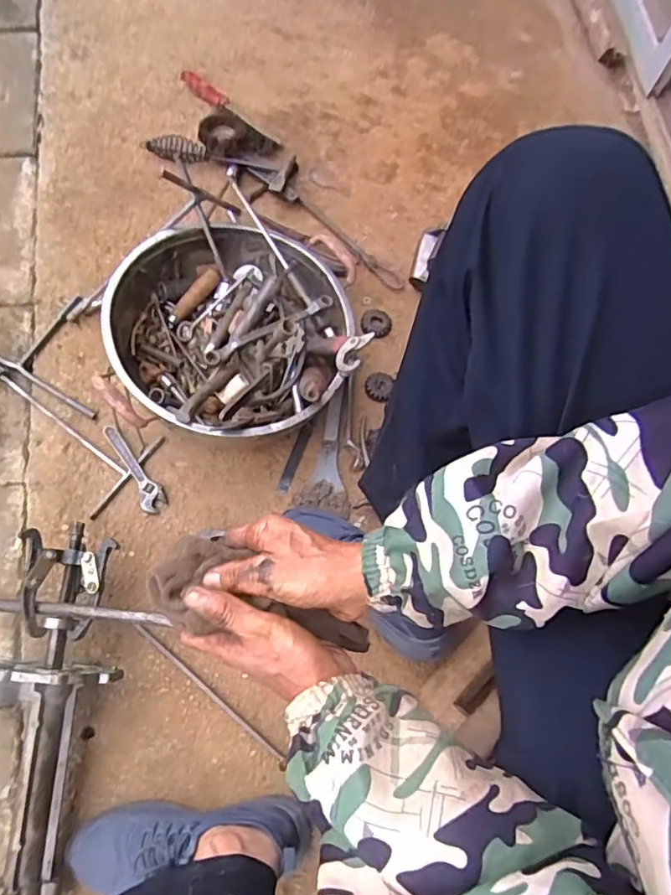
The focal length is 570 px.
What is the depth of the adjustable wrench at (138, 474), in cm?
81.2
